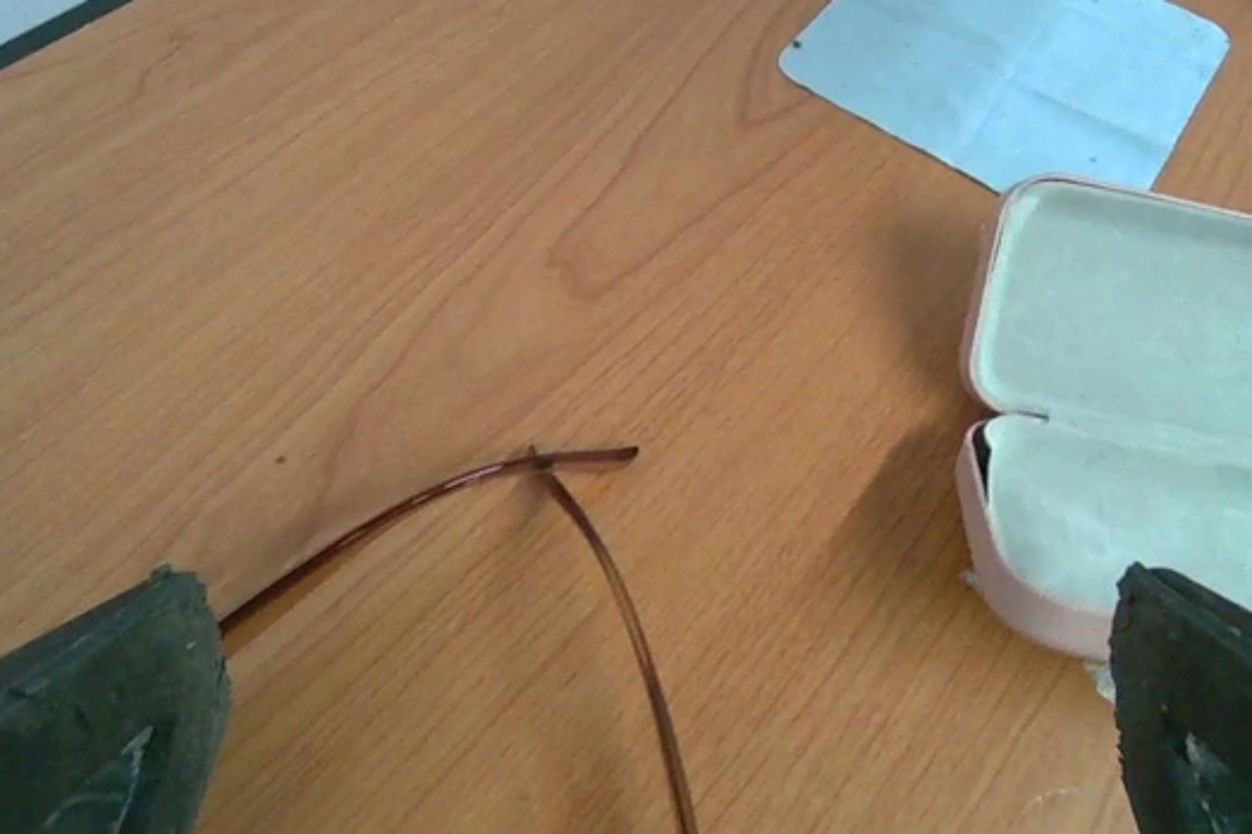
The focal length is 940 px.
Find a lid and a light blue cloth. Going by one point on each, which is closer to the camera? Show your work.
Lid: pixel (1179, 316), depth: about 26.2 cm
Light blue cloth: pixel (999, 53), depth: about 35.4 cm
Depths: 26.2 < 35.4
Closer to the camera: lid
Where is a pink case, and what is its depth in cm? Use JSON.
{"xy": [1047, 620], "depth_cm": 20.6}
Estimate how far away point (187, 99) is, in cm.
31.5
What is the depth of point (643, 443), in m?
0.258
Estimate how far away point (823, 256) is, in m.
0.297
